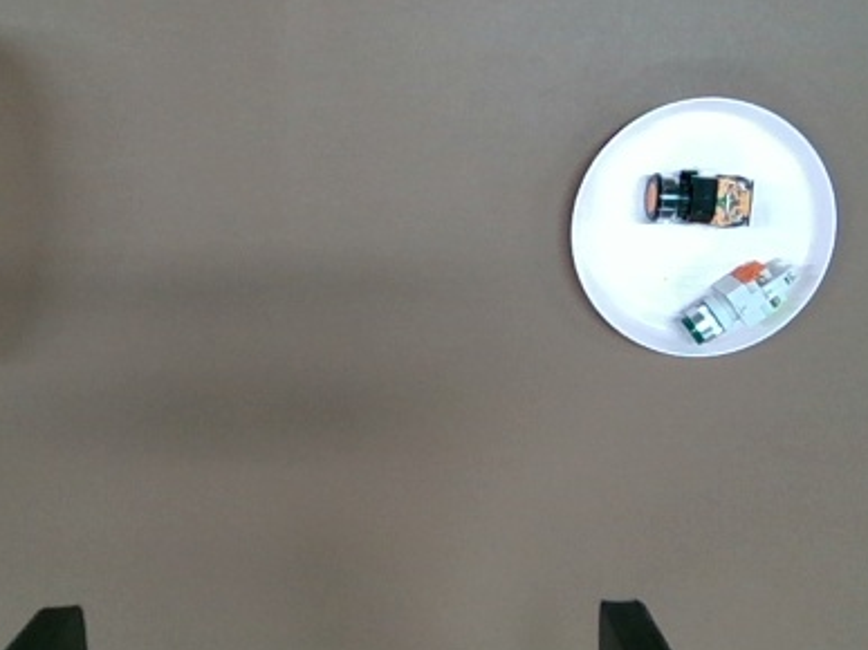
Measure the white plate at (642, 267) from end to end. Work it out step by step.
Real size ≈ 18.4 cm
Edges: (573, 227), (835, 227)
Apparent size = 835 - 573 = 262 px
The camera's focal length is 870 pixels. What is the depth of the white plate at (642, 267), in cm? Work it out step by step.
Distance = focal length · real size / apparent size = 870 · 18.4 / 262 = 61.1 cm
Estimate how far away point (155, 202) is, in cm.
65.4
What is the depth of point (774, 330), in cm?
62.0
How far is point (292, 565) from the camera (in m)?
0.706
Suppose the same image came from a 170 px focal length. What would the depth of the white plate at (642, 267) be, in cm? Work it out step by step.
Distance = focal length · real size / apparent size = 170 · 18.4 / 262 = 11.9 cm
